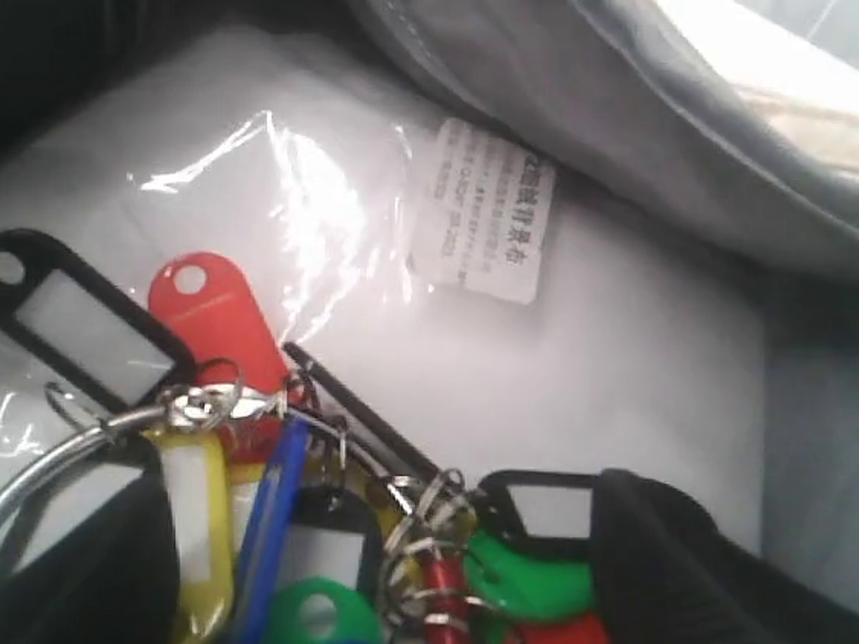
the label at (481, 225) left-right relation to gripper: right
viewer distance to the label at (481, 225): 19 centimetres
